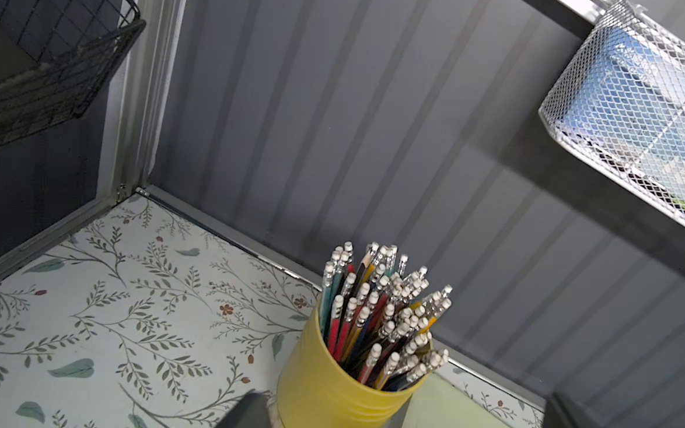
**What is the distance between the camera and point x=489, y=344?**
~59.9 cm

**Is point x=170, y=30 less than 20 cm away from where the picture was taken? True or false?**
false

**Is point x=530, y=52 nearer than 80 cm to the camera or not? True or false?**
true

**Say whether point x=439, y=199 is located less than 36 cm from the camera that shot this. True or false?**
false

